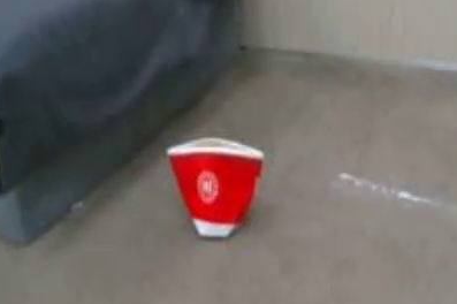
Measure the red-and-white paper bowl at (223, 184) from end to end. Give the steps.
True size ≈ 12.5 cm
Edges: (182, 197), (260, 173)
Apparent size = √((260 - 182)² + (197 - 173)²) = 82 px
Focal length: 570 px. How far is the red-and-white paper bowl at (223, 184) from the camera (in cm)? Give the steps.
Distance from the camera = focal length · true size / apparent size = 570 · 12.5 / 82 = 86.9 cm
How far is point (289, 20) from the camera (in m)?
1.353
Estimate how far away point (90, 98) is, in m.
0.929
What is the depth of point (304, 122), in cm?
111.6
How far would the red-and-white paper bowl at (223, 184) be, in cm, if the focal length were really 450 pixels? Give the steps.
Distance from the camera = focal length · true size / apparent size = 450 · 12.5 / 82 = 68.6 cm
